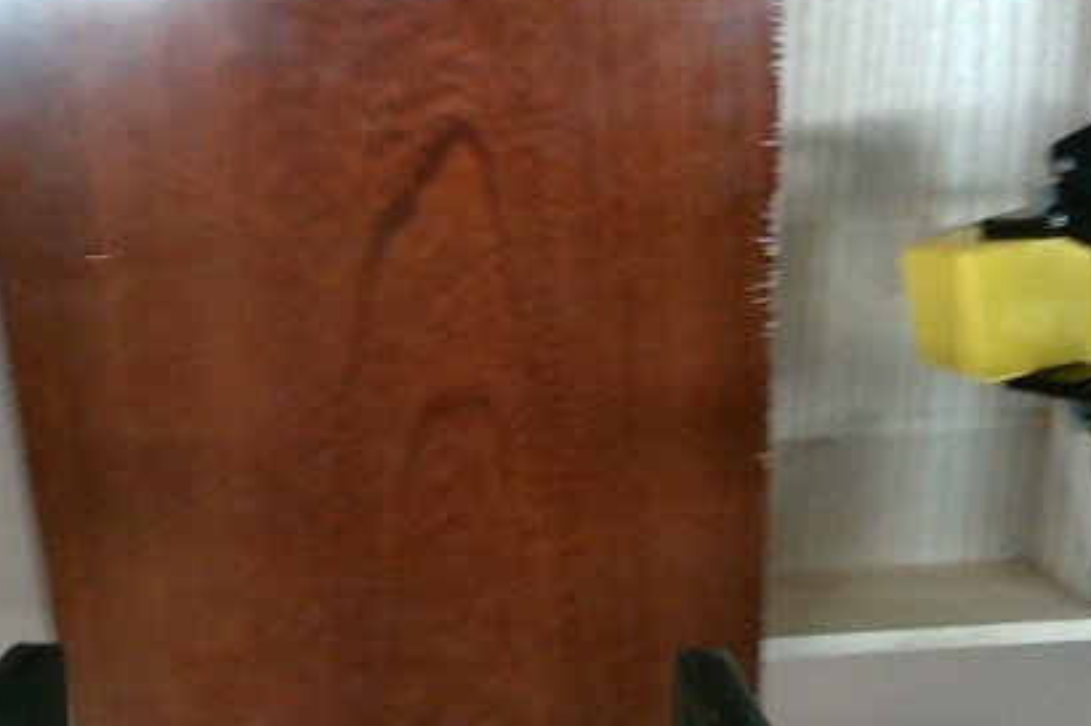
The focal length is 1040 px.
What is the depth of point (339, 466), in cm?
35.5
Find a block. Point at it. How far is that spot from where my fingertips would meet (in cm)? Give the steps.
Where the fingertips would meet: pixel (369, 701), depth ≈ 16.4 cm
Block: pixel (1004, 307), depth ≈ 37.2 cm
Ahead = object depth - fingertip depth = 37.2 - 16.4 = 20.8 cm
Right of the fingertips ≈ 21.7 cm
Down from the fingertips ≈ -6.4 cm
Total distance = sqrt(ahead^2 + right^2 + down^2) = sqrt(20.8^2 + 21.7^2 + (-6.4)^2) = 30.7 cm
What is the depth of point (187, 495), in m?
0.360
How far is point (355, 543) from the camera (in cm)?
36.2
